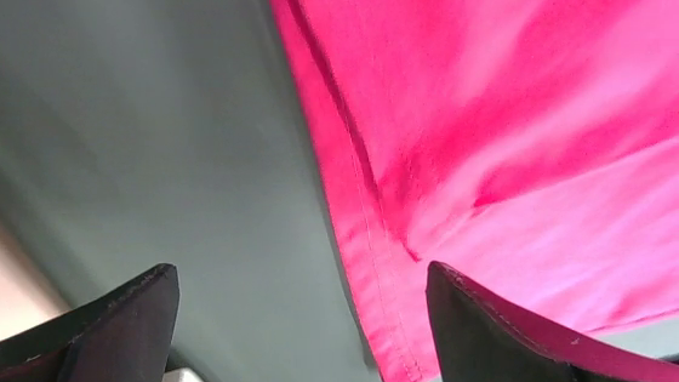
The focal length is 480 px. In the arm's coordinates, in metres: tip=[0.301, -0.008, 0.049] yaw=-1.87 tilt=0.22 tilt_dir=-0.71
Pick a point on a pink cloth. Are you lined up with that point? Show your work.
Pink cloth: pixel (486, 68)
Going straight down, the gripper lands at: (292, 202)
Offset right in the image ≈ 0.062 m
Offset up in the image ≈ 0.050 m
Image right, in the arm's axes = (cos(yaw), sin(yaw)) = (cos(-1.87), sin(-1.87)) = (-0.295, -0.956)
Image up, in the arm's axes = (-sin(yaw), cos(yaw)) = (0.956, -0.295)
Move = offset right * image right + offset up * image up = 0.062 * (-0.295, -0.956) + 0.050 * (0.956, -0.295) = (0.030, -0.074) m
Target = tip + move = (0.301, -0.008) + (0.030, -0.074) = (0.331, -0.082) m
Length of the move = sqrt(0.030^2 + (-0.074)^2) = 0.080 m
Lined up (within 0.02 m)? 0.080 >= 0.02, so no
